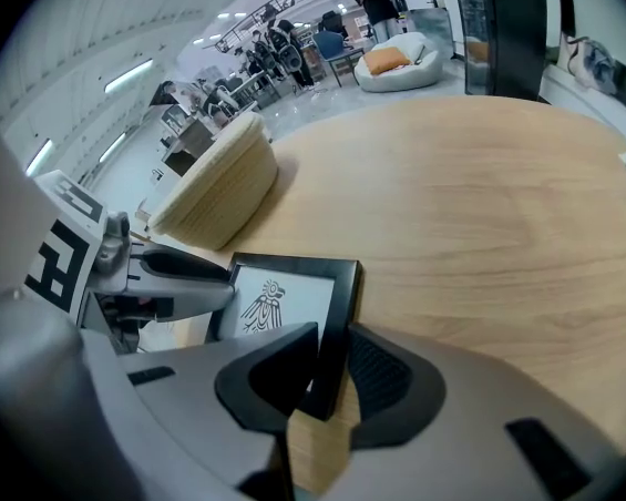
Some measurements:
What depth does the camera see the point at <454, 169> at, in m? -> 0.114
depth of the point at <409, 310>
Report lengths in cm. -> 9.7
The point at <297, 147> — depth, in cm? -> 26.9
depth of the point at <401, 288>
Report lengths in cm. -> 10.5
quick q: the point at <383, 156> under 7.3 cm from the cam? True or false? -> false
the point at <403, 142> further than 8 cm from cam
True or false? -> true
